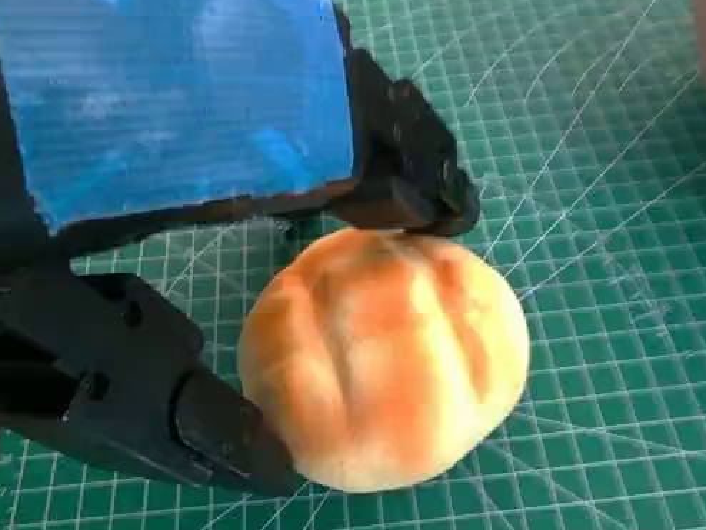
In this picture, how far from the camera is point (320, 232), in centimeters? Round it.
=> 21 centimeters.
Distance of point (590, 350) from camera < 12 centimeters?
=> No.
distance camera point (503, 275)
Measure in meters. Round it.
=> 0.19 meters.
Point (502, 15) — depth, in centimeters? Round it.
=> 27 centimeters.
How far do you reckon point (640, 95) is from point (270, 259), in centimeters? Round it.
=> 17 centimeters.
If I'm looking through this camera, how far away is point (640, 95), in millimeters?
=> 232 millimeters.
